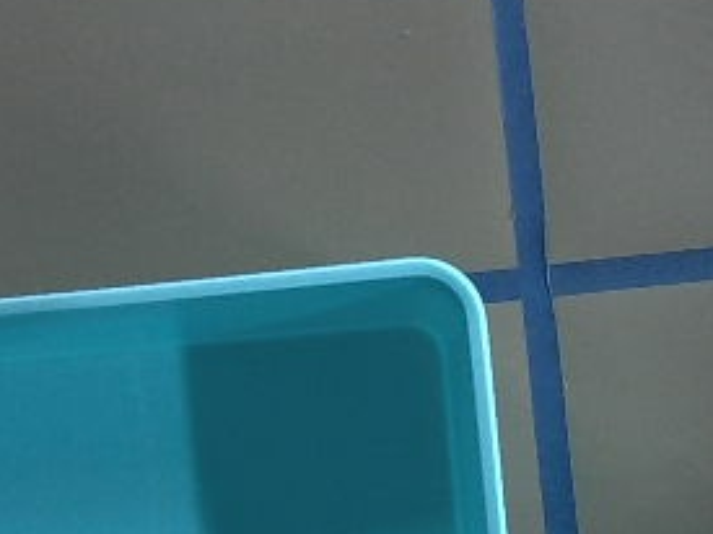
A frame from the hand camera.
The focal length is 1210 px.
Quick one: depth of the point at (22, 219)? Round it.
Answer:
38 cm.
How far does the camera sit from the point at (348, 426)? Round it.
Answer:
36 cm.
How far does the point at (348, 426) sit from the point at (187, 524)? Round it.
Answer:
6 cm.
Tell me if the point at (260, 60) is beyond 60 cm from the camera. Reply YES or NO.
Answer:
NO.
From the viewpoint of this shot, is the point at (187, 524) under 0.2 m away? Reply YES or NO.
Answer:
NO.
